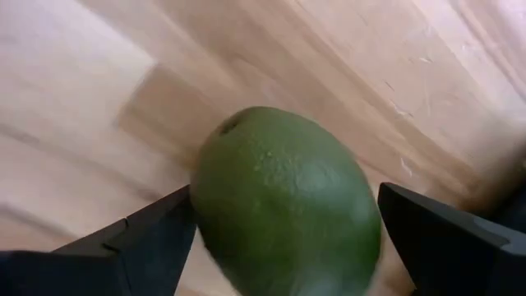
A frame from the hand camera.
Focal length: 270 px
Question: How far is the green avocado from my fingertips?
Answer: 37 mm

